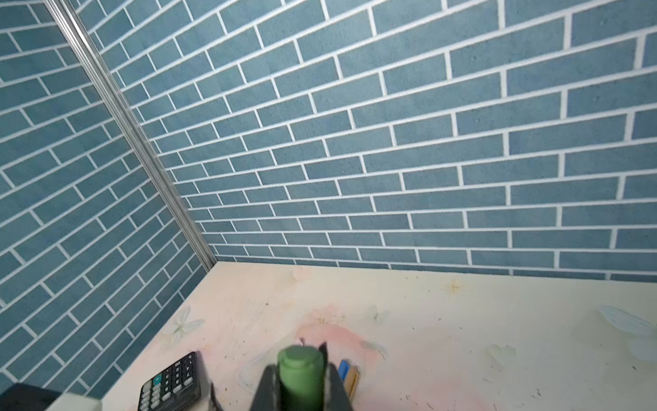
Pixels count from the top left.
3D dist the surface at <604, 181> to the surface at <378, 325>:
384 mm.
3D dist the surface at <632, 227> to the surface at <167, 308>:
968 mm.
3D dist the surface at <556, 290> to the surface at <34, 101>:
1018 mm.
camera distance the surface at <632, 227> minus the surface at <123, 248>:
-230 mm.
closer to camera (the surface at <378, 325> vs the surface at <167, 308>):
The surface at <378, 325>.
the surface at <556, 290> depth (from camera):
529 mm.
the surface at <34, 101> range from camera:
563 mm.
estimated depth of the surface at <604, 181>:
457 mm.
